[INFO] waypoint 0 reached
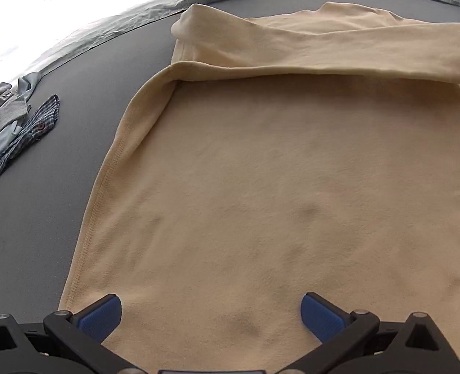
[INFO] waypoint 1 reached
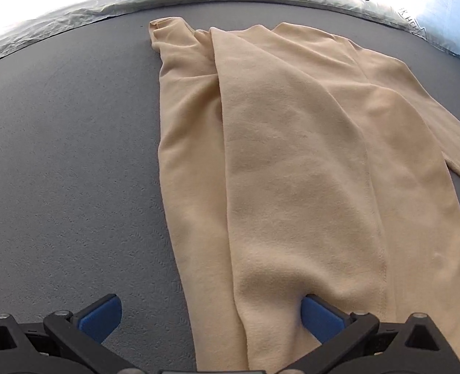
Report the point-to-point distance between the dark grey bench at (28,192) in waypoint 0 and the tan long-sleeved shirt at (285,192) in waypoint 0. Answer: 33 centimeters
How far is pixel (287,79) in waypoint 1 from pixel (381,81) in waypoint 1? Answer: 15 centimeters
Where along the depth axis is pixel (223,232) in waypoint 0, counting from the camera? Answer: 18 centimeters
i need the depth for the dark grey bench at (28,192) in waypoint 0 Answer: 30 centimeters
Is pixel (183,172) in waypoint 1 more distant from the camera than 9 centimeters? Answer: yes
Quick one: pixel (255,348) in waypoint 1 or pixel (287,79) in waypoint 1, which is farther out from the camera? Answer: pixel (287,79) in waypoint 1
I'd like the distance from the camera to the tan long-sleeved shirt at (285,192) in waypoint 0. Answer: 19 centimeters
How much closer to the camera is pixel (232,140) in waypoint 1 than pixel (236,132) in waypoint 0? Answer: 6 centimeters
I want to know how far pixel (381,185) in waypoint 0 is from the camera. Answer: 17 centimeters
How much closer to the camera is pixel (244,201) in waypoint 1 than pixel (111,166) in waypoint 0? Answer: 8 centimeters
